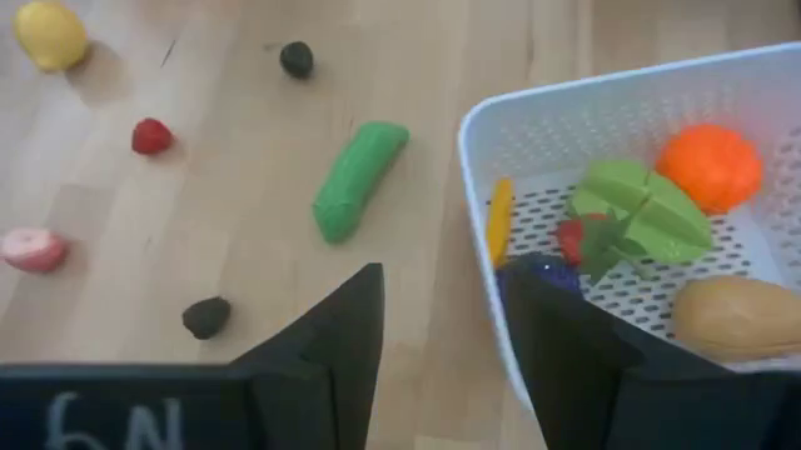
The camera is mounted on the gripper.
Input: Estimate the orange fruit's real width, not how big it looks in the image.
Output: about 5.1 centimetres
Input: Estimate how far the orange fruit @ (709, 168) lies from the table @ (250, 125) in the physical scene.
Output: about 29.4 centimetres
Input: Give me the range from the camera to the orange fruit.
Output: about 22.1 centimetres
